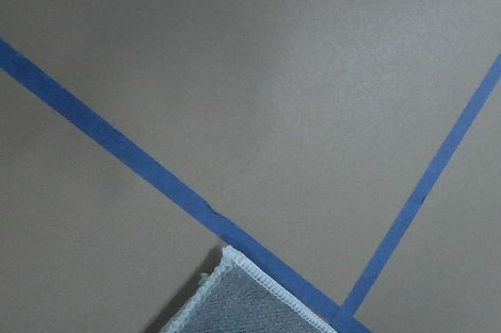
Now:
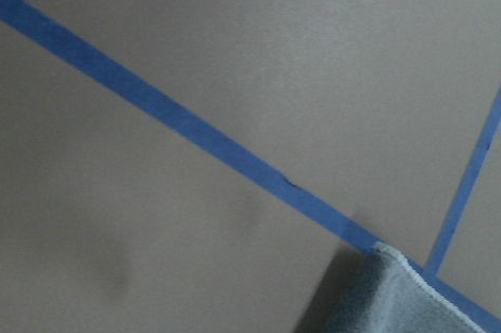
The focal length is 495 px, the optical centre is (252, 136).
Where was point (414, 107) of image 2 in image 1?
[345, 157]
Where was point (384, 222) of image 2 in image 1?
[304, 258]
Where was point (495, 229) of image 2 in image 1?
[422, 280]
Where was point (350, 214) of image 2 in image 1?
[270, 246]
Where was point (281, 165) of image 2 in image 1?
[208, 194]
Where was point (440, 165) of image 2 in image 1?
[369, 213]
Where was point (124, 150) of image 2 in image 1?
[65, 165]
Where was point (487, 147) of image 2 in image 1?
[421, 202]
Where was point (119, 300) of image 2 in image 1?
[45, 290]
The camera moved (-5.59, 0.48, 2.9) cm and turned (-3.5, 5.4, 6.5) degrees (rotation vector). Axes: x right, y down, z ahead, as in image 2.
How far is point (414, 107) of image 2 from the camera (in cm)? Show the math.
In image 1: (345, 157)
Lens distortion: small
With the camera's turn undone = (345, 157) rotated by (3.5, -5.4, -6.5) degrees = (298, 119)
Disparity in x = 298 - 414 = -116 px
Pixels from centre = 298 - 252 = 46 px
Depth = (focal length * move right - pixels from centre * move ahead) / disparity = (495 * (-5.59) - 46 * 2.9) / (-116) = (-2767.05 - 133.4) / (-116) = -2900.45 / (-116) = 25.0 cm
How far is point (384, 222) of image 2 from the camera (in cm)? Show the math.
In image 1: (304, 258)
Lens distortion: small
With the camera's turn undone = (304, 258) rotated by (3.5, -5.4, -6.5) degrees = (268, 222)
Disparity in x = 268 - 384 = -116 px
Pixels from centre = 268 - 252 = 16 px
Depth = (focal length * move right - pixels from centre * move ahead) / disparity = (495 * (-5.59) - 16 * 2.9) / (-116) = (-2767.05 - 46.4) / (-116) = -2813.45 / (-116) = 24.3 cm
